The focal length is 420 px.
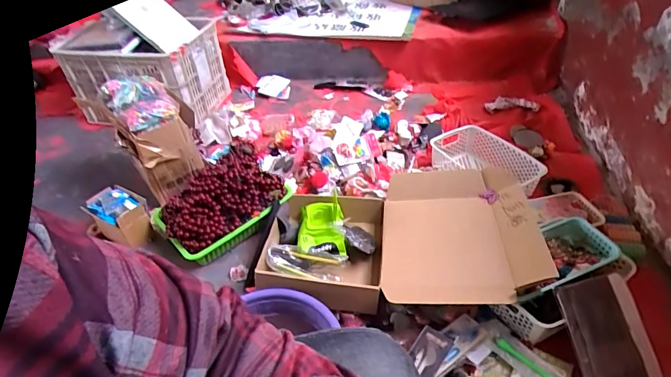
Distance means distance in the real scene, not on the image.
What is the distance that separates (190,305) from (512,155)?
1137mm

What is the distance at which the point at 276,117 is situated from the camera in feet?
5.65

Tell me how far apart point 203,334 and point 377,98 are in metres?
1.55

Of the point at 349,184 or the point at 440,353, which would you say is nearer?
the point at 440,353

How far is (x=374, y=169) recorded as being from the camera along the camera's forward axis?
1.25 meters

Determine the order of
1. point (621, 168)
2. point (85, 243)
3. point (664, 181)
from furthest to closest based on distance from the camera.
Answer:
1. point (621, 168)
2. point (664, 181)
3. point (85, 243)

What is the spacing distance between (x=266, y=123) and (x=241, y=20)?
886mm

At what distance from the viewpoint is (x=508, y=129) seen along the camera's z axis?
1.42 m

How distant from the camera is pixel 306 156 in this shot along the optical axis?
1.33 m

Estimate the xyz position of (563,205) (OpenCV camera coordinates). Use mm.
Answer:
(599, 44, 1105)

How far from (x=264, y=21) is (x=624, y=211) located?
1.71m

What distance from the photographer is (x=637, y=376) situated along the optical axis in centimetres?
77.2

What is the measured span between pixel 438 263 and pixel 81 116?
1693mm

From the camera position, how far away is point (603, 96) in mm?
1305

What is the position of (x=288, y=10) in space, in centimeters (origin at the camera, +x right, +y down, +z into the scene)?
(-25.0, -94.5, 223.2)

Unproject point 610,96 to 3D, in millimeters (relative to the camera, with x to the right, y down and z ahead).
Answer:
(821, -275, 1254)

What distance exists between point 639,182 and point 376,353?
1.03m

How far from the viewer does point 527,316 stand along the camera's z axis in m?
0.81

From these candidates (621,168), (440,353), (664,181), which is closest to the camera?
(440,353)

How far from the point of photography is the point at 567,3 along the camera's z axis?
4.884ft

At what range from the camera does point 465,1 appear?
1.70m

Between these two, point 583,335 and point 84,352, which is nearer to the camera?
point 84,352

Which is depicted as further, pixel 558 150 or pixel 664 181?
pixel 558 150
